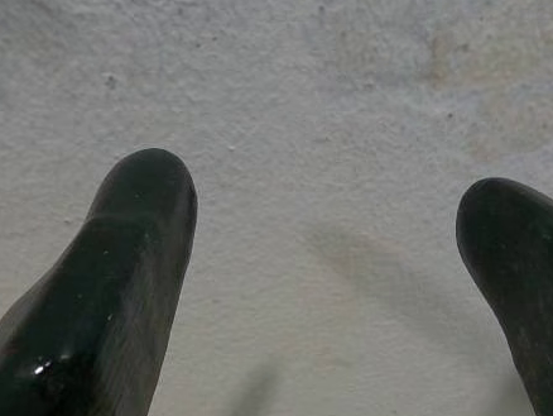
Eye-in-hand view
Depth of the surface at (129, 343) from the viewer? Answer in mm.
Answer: 68 millimetres
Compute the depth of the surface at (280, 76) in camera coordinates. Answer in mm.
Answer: 125 millimetres
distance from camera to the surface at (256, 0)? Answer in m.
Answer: 0.111 metres
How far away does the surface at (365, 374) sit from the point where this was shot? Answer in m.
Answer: 0.231 metres
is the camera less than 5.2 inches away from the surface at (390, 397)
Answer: nope
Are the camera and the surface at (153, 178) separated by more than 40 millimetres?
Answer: yep
